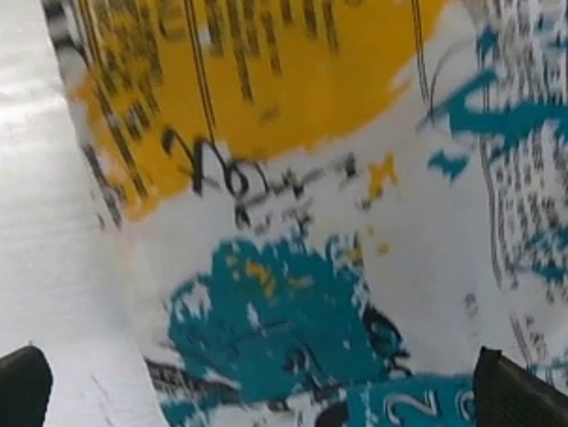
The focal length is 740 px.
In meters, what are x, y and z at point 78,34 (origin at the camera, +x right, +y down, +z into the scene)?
(-0.055, -0.047, 0.200)

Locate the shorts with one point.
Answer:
(286, 424)

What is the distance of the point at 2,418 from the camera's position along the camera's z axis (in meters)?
0.123

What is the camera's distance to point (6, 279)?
236 millimetres

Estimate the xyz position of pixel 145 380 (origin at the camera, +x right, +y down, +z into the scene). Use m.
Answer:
(-0.047, 0.058, 0.250)

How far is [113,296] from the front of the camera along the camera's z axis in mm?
241

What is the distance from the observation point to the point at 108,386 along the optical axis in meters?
0.249

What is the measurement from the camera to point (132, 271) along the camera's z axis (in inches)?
8.87

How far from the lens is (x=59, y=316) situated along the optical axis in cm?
24.1

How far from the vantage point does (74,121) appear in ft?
0.687

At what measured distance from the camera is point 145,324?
0.230m
